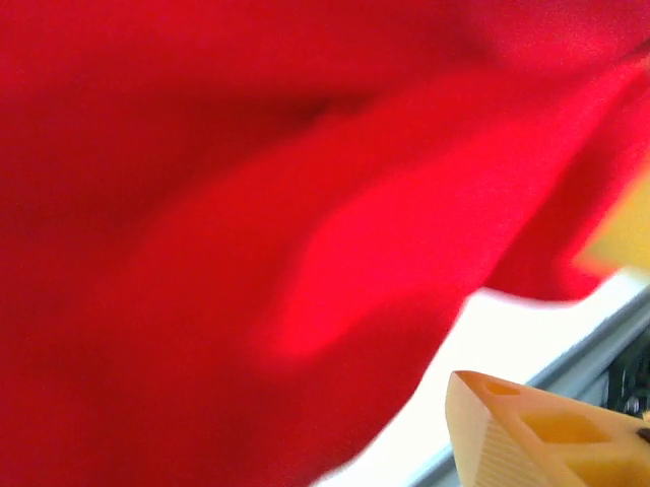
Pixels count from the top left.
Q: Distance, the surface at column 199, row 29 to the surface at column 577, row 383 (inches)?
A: 12.1 inches
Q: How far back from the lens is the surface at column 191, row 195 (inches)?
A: 3.5 inches
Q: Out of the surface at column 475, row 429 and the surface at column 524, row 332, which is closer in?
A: the surface at column 475, row 429
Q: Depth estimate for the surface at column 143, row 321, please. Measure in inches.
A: 3.2 inches
